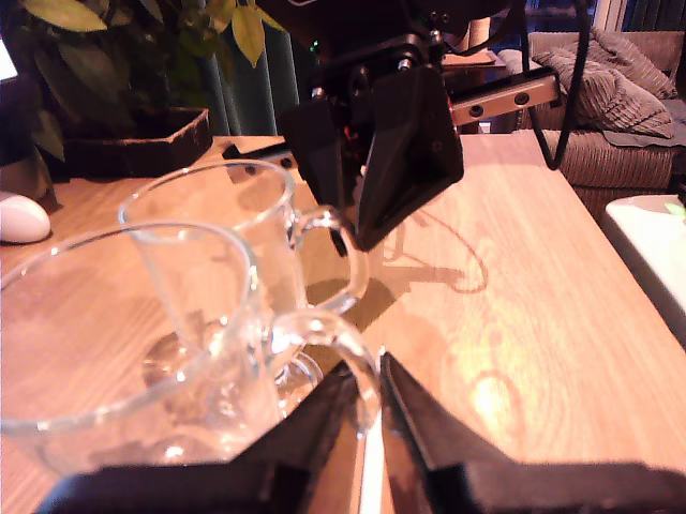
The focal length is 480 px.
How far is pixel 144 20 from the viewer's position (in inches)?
18.64

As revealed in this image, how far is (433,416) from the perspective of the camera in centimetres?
9.5

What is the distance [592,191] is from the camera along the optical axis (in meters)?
2.095

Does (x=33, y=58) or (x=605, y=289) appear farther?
(x=33, y=58)

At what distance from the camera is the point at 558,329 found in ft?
0.922

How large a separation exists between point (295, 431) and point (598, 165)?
2.239 metres

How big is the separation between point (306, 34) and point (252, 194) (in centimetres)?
12.1

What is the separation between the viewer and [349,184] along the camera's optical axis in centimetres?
21.3

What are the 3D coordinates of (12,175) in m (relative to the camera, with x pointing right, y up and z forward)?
(-0.308, 0.083, 0.438)

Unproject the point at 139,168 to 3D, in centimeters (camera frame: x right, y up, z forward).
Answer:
(-22.3, 10.3, 50.6)

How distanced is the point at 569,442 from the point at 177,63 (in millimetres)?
568

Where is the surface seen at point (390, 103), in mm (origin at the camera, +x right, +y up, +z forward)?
(16, 73, 215)

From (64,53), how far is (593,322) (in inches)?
17.69

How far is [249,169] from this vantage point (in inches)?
7.88

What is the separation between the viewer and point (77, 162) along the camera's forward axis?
50.7 centimetres

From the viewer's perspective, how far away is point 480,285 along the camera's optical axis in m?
0.322

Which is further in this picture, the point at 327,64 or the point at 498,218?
the point at 498,218

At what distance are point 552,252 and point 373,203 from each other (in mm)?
209

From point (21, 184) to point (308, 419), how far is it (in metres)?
0.472

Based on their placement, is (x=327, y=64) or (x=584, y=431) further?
(x=327, y=64)

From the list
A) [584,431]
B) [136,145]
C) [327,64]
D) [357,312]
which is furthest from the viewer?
[136,145]

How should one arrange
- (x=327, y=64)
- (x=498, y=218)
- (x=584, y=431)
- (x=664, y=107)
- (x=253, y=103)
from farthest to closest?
(x=664, y=107), (x=253, y=103), (x=498, y=218), (x=327, y=64), (x=584, y=431)

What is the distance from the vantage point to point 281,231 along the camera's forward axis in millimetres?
175
